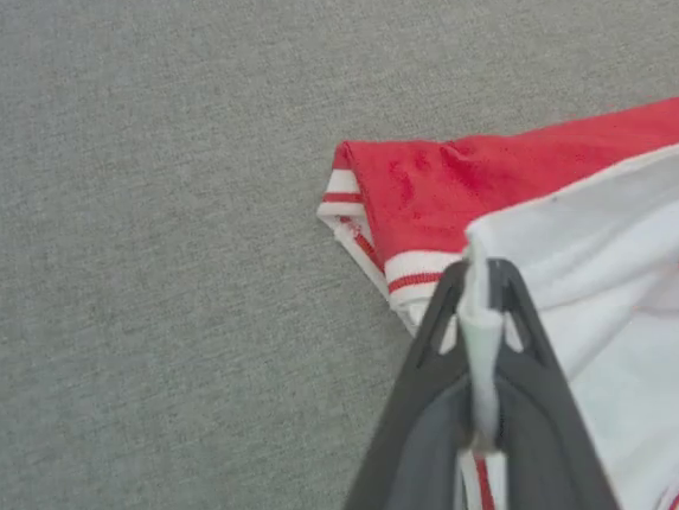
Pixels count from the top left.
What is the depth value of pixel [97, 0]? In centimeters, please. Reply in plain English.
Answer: In this image, the depth of pixel [97, 0] is roughly 28.1 centimeters.
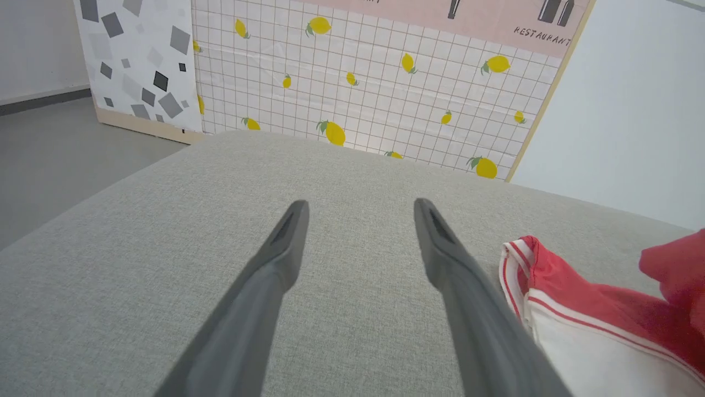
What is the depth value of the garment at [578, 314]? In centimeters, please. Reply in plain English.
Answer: In this image, the depth of the garment at [578, 314] is roughly 22.2 centimeters.
